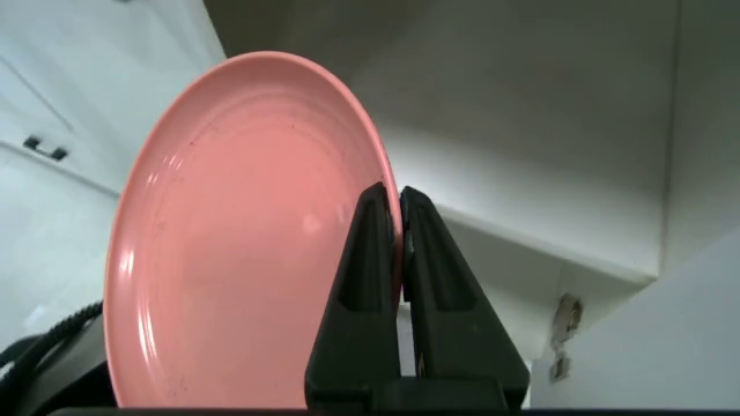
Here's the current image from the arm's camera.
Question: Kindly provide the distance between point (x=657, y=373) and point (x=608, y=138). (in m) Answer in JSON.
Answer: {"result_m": 0.192}

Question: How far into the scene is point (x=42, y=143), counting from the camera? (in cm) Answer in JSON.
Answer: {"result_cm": 78.2}

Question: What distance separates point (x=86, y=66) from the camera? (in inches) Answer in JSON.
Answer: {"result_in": 17.3}

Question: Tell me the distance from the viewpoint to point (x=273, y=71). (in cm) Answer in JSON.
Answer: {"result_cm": 15.7}

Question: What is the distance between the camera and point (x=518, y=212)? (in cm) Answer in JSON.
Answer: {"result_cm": 32.5}

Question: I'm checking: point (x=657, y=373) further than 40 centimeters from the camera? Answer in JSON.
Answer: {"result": false}

